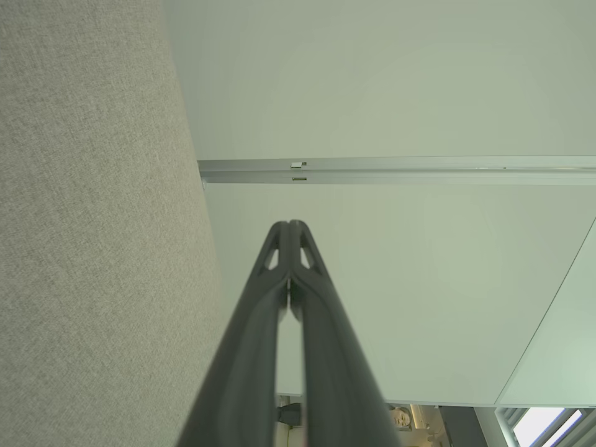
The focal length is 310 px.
The spot at pixel (x=134, y=41) or the spot at pixel (x=383, y=312): which one is nearer the camera?
A. the spot at pixel (x=383, y=312)
B. the spot at pixel (x=134, y=41)
=> B
Estimate the distance between the camera and the spot at pixel (x=0, y=158).
A. 132 millimeters
B. 286 millimeters
C. 1341 millimeters
D. 619 millimeters
=> A
Need depth of the spot at pixel (x=465, y=231) from the camera.
A. 501 millimeters
B. 1158 millimeters
C. 762 millimeters
D. 1760 millimeters
=> C
How far does the spot at pixel (x=406, y=282) lie from the point of view of this shot?
A. 468 millimeters
B. 1619 millimeters
C. 870 millimeters
=> C
How much distance lies between the spot at pixel (x=406, y=282) and the spot at pixel (x=465, y=231), point to point?
A. 210 millimeters
B. 114 millimeters
C. 33 millimeters
D. 61 millimeters
=> A
Estimate how far from the lens the spot at pixel (x=58, y=314) is.
A. 370 millimeters
B. 169 millimeters
=> B
